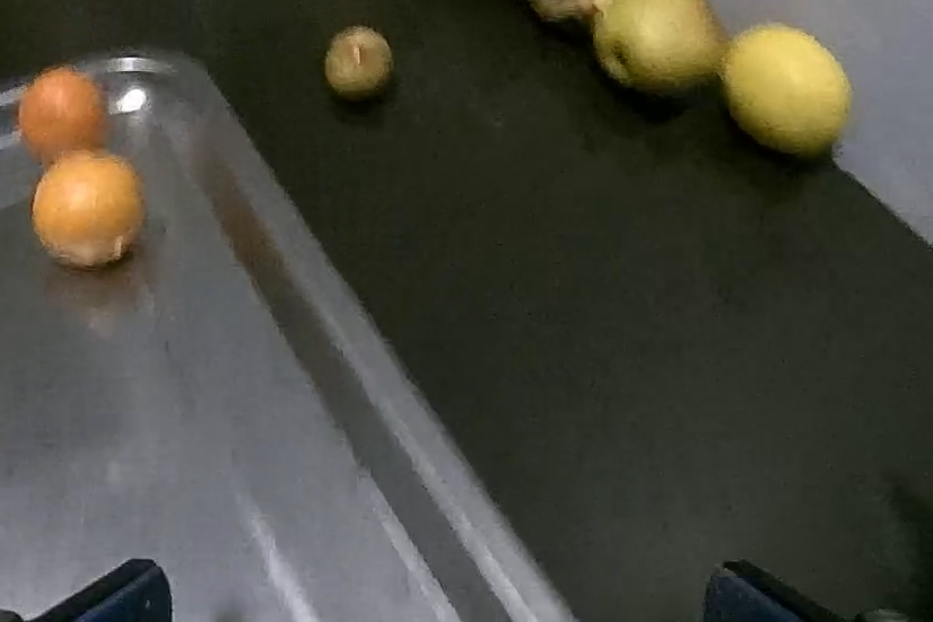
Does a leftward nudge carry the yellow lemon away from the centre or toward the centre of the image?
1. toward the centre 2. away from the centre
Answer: 1.
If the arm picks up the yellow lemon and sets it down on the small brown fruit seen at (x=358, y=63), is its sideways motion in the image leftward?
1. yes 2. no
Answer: 1.
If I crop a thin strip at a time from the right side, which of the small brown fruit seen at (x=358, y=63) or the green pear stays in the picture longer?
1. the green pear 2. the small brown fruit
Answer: 2.
